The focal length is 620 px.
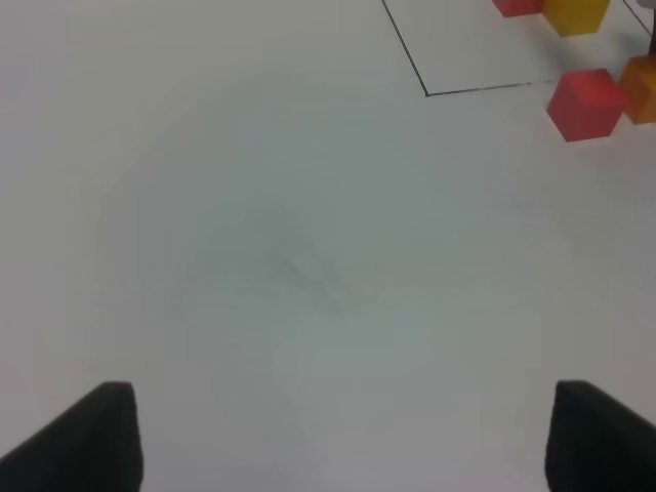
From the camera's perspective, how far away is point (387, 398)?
33.3cm

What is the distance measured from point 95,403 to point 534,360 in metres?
0.292

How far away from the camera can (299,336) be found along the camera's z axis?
1.150ft

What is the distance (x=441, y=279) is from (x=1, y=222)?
0.887 feet

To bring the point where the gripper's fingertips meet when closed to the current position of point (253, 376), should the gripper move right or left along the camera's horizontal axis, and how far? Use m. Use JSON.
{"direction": "left", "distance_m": 0.046}

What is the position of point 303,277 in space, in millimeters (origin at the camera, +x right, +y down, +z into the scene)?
(-18, 17, 375)

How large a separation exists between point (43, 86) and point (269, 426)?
30.7cm

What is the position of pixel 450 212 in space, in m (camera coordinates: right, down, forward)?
(0.078, -0.025, 0.416)

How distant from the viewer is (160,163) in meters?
0.422

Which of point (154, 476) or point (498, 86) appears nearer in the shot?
point (154, 476)

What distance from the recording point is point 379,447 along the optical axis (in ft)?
1.040

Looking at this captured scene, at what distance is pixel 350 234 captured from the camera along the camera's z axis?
397 millimetres

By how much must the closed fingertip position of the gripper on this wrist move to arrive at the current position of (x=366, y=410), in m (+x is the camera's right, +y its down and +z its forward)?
(0.014, 0.054, 0.204)

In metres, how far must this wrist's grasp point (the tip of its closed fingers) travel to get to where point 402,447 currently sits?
0.209

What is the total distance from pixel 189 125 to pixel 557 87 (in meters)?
0.277

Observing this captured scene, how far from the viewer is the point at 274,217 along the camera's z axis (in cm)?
40.1

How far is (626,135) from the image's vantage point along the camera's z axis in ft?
1.573

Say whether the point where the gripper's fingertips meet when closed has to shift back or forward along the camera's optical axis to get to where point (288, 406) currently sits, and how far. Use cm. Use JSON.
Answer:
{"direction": "forward", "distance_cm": 20.1}

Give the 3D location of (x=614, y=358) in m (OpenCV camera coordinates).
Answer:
(0.162, 0.062, 0.362)

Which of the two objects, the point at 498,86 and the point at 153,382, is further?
the point at 498,86

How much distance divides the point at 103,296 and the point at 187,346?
0.195 ft

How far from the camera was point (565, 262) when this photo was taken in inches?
15.76

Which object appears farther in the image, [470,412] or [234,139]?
[234,139]

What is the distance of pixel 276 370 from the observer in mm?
336

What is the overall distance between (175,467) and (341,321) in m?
0.117
